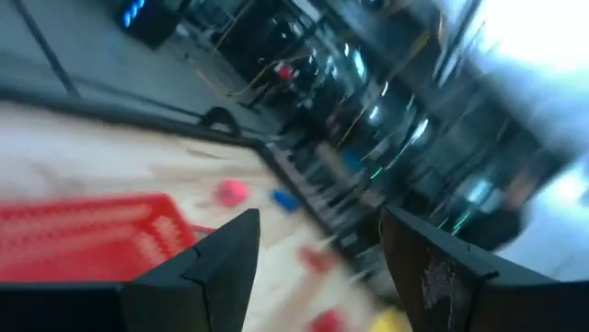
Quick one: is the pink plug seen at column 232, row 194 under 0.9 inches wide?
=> No
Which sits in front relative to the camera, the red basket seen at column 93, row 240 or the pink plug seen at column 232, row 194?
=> The red basket
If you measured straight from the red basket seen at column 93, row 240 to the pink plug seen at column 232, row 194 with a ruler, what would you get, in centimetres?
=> Approx. 23.9 centimetres
